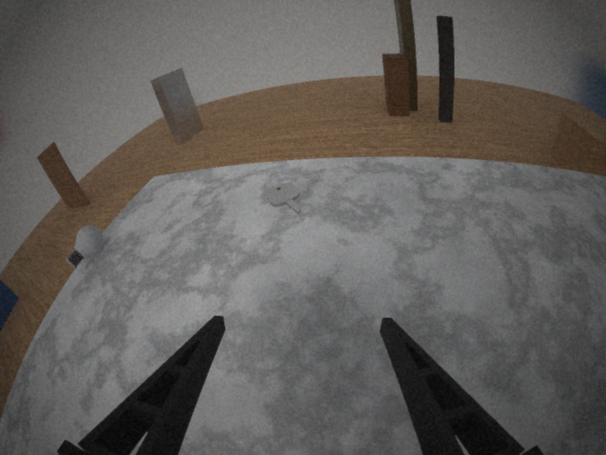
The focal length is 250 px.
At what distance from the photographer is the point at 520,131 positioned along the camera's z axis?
148.8cm

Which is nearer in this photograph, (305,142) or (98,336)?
(98,336)

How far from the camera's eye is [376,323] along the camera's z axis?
4.84 inches

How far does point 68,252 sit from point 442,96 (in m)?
3.31

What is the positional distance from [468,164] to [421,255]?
0.451ft

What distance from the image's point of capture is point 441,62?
1.40 m

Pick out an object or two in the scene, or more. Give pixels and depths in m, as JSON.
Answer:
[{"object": "bulb", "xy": [85, 245], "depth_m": 0.202}, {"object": "key", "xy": [284, 196], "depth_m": 0.218}]

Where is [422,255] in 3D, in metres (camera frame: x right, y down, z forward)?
(0.077, 0.018, 0.148)

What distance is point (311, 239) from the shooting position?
17.8cm

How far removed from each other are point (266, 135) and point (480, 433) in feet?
7.38

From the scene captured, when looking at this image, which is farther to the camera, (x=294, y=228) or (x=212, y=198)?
(x=212, y=198)

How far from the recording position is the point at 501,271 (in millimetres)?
123

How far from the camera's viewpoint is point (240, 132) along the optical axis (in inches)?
91.22

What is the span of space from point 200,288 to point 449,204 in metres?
0.20

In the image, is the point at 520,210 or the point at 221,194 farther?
the point at 221,194

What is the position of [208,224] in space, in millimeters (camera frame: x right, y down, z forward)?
(-85, -3, 217)

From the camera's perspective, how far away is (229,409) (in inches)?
3.94

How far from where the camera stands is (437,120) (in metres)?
1.76
